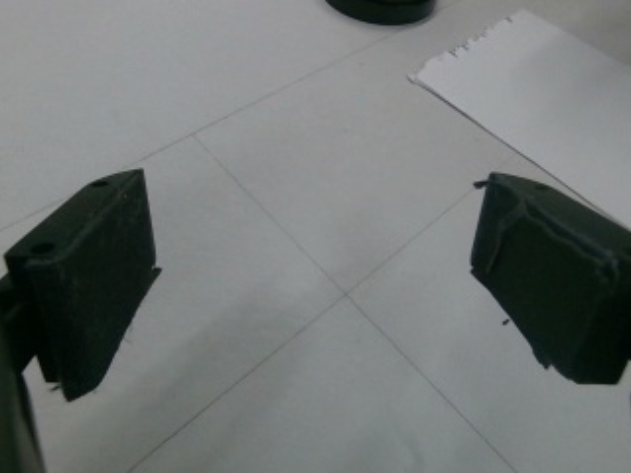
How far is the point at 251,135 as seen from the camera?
0.591 ft

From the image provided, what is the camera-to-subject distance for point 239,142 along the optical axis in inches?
6.97

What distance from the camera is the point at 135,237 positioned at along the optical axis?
8.3 centimetres

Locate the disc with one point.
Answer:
(381, 6)

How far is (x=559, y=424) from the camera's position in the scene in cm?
13.4

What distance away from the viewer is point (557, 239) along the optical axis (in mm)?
68

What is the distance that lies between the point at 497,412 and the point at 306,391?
0.191ft

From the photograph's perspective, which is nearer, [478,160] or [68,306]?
[68,306]

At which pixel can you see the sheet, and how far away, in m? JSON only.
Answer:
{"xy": [578, 109], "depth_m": 0.217}

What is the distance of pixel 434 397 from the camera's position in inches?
5.21

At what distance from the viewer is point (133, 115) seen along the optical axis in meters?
0.177

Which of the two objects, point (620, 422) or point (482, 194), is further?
point (482, 194)

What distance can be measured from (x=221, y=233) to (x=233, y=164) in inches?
1.31

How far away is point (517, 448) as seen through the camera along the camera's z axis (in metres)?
0.128

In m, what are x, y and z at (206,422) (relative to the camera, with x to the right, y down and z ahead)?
(-0.031, 0.053, 0.119)

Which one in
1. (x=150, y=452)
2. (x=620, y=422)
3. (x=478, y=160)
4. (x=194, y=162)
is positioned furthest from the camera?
(x=478, y=160)

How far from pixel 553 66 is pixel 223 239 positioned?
201mm

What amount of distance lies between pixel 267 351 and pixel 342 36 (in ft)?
0.565

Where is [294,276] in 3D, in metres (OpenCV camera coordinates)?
(-0.007, 0.014, 0.148)
